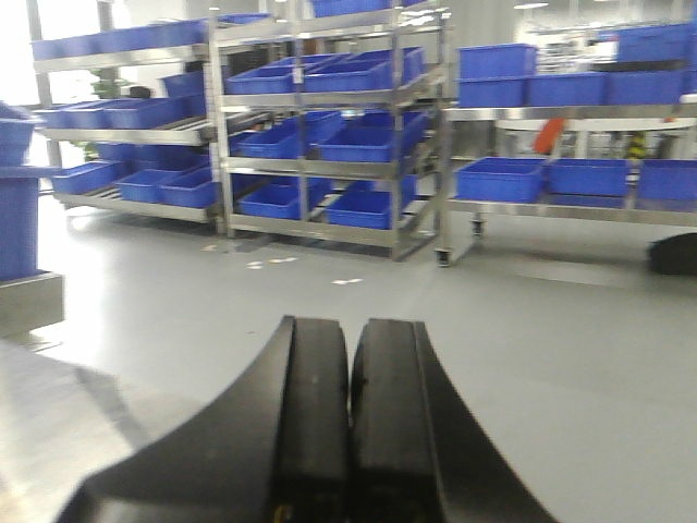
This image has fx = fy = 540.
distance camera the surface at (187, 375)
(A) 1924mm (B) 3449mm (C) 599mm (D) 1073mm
(A) 1924mm
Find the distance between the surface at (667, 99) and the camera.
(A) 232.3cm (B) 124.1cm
(A) 232.3cm
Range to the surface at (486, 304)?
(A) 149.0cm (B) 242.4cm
(B) 242.4cm
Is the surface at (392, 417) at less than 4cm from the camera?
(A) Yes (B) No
(B) No
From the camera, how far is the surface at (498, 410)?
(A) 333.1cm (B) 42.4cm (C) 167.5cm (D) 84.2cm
(C) 167.5cm
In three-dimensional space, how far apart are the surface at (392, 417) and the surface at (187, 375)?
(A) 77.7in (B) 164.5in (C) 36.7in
(A) 77.7in
